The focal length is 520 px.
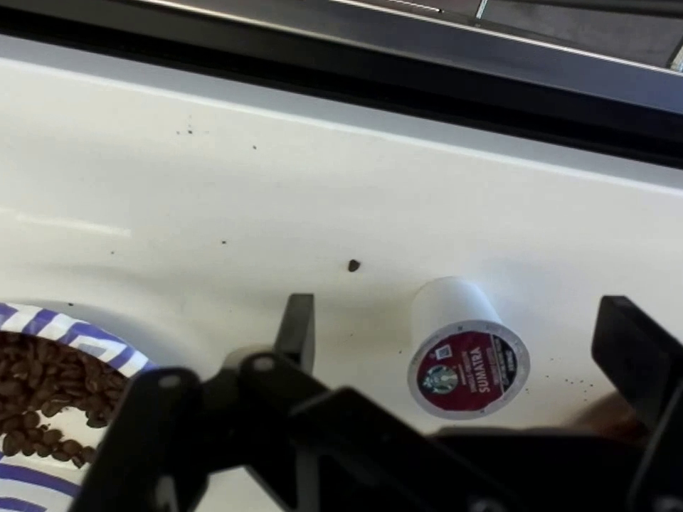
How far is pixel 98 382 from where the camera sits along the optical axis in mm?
253

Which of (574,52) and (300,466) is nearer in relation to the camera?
(300,466)

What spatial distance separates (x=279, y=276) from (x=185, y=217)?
0.158 ft

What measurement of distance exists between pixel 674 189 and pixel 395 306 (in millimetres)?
129

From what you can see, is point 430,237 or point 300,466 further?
point 430,237

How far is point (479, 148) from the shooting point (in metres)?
0.213

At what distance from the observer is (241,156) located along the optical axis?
210 millimetres

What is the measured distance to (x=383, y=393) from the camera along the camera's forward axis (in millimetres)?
269

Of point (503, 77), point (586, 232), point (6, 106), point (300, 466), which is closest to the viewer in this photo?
point (300, 466)

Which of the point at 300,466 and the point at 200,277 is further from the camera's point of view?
the point at 200,277

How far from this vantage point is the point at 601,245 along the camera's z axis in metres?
0.229

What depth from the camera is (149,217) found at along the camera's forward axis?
0.731 ft

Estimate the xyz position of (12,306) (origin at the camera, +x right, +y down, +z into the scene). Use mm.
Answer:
(-127, 19, 206)

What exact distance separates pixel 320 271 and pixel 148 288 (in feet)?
0.257

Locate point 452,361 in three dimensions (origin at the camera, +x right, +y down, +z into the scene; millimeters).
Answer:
(44, 42, 204)

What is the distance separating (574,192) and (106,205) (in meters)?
0.196

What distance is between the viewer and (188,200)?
0.219 m

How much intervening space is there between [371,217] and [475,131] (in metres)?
0.064

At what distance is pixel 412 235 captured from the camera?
0.744 ft

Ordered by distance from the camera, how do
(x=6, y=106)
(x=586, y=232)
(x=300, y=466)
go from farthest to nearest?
(x=586, y=232)
(x=6, y=106)
(x=300, y=466)

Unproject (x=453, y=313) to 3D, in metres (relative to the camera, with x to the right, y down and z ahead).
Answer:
(0.044, 0.023, 0.205)

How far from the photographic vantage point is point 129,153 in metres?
0.210

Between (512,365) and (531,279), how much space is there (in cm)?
5.0
